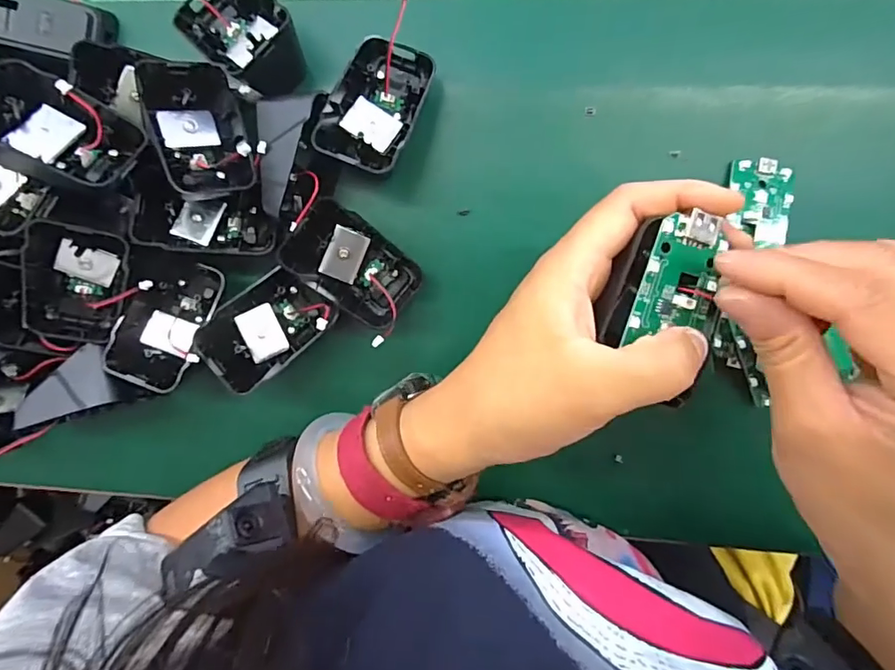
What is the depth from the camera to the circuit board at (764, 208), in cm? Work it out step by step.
Edges: (762, 157), (761, 248)
Real size across the line of sight ≈ 4.7 cm
Size in pixels = √((762 − 761)² + (248 − 157)²) = 91 px
Focal length ≈ 510 px
Depth = focal length × real size ÷ size in pixels = 510 × 4.7 ÷ 91 = 26.3 cm
